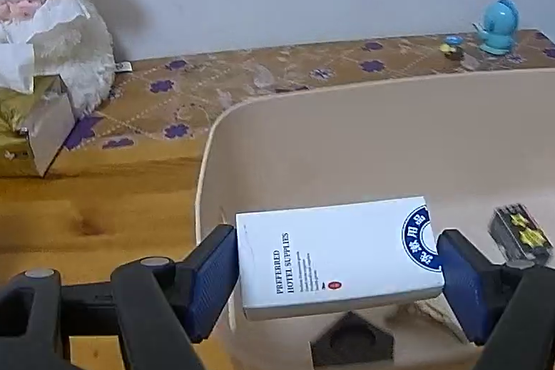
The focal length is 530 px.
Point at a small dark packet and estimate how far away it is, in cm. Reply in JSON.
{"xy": [521, 242], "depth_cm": 34.5}
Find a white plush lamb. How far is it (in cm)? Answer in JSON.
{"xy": [43, 3], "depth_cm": 48.5}
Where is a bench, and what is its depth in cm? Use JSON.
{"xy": [111, 209], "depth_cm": 41.2}
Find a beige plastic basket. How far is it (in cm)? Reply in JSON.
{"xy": [411, 138], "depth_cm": 37.0}
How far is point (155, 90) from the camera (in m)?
0.586
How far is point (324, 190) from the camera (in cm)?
37.5
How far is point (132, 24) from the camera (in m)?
0.632
